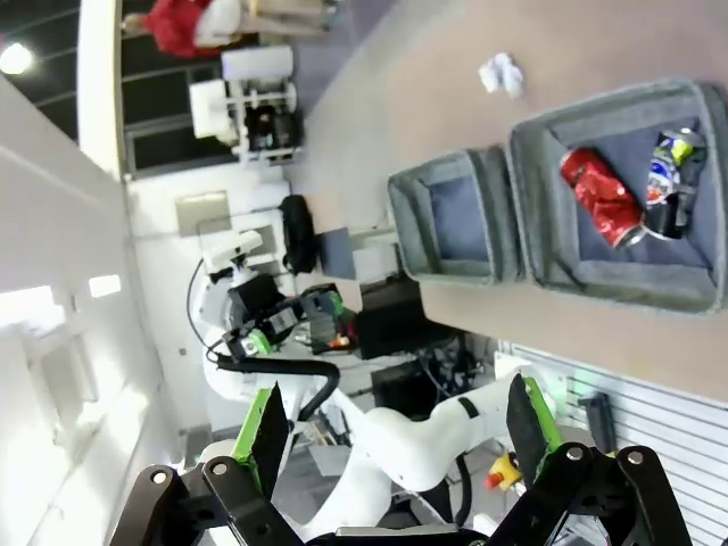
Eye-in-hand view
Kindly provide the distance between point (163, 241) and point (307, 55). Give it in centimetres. 327.6 centimetres.
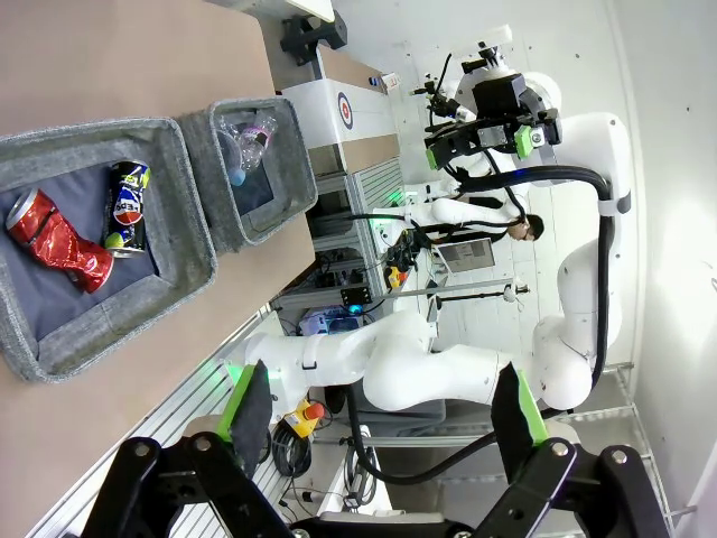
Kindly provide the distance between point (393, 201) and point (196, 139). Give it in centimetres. 194.3 centimetres.
